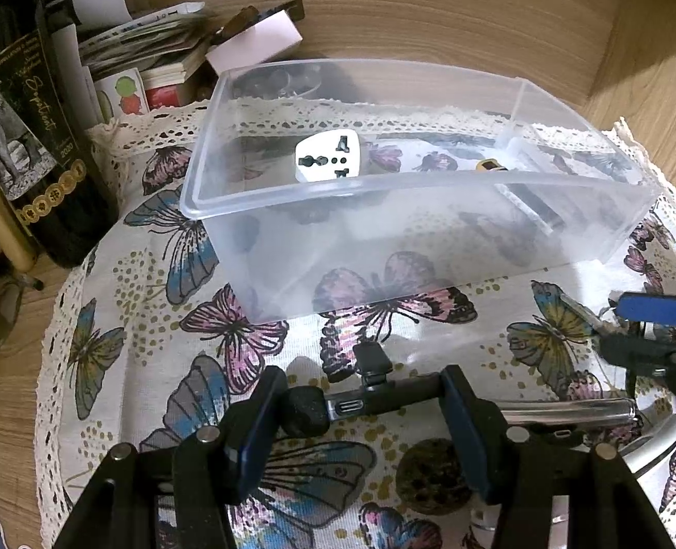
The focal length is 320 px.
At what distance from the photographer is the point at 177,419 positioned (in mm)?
111

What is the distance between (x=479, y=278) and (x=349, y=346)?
79 mm

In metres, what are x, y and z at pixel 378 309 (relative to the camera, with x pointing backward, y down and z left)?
(-0.147, 0.016, -0.019)

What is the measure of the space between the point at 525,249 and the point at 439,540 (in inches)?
5.63

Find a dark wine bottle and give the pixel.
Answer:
(32, 129)

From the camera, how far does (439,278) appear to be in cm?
14.7

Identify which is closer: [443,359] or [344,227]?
[344,227]

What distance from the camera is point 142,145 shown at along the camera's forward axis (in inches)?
7.69

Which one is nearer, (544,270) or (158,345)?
(158,345)

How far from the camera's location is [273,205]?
0.287ft

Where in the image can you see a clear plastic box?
(414, 205)

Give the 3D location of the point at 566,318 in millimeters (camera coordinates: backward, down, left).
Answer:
(-147, 24, -131)

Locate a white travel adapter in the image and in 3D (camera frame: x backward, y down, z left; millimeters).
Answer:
(331, 157), at (-166, -64, 5)

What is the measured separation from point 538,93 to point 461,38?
0.132 metres

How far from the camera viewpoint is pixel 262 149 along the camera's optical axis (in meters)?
0.228

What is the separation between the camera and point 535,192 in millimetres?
108

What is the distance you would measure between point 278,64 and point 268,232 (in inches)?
6.07

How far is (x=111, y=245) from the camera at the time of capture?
166mm

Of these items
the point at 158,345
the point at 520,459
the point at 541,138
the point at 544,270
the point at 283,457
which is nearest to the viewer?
the point at 520,459

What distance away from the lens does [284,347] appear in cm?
13.5

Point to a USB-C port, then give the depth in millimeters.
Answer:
[355, 405], 102 millimeters
